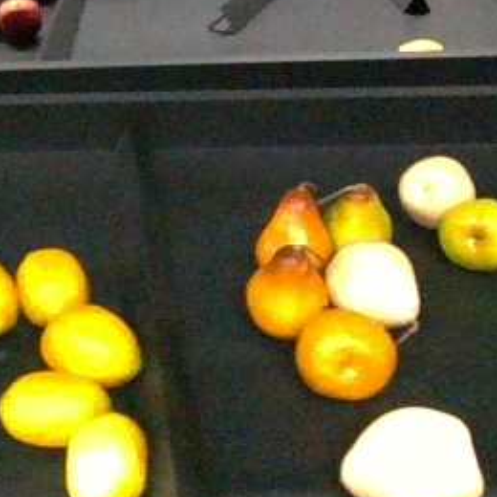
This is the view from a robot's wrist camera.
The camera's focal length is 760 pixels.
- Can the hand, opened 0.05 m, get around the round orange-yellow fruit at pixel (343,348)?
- no
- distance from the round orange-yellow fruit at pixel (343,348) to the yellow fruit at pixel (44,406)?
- 0.241 m
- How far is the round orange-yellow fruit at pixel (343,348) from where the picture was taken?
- 0.618 m
